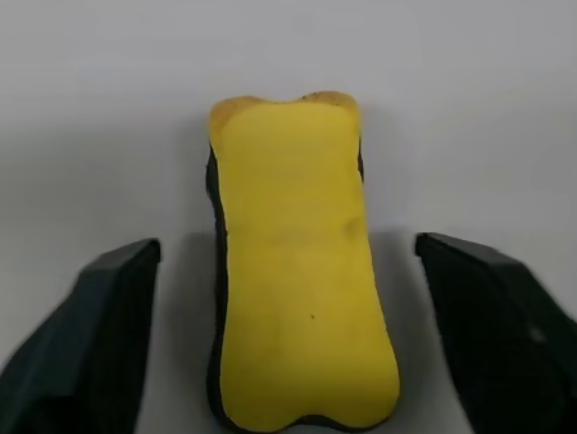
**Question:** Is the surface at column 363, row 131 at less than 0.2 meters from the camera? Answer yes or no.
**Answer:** Yes

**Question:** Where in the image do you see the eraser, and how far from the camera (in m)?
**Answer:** column 296, row 263, 0.100 meters

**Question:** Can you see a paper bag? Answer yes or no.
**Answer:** No

